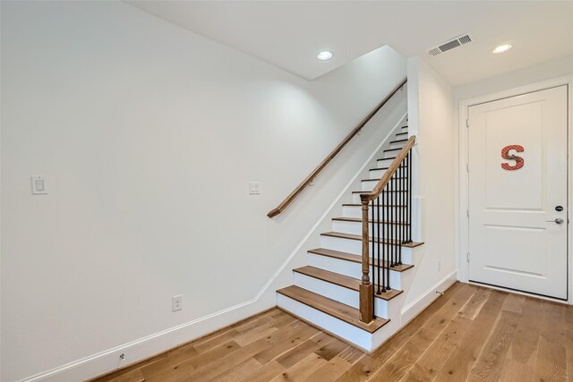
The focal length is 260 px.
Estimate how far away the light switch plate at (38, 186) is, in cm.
147.5
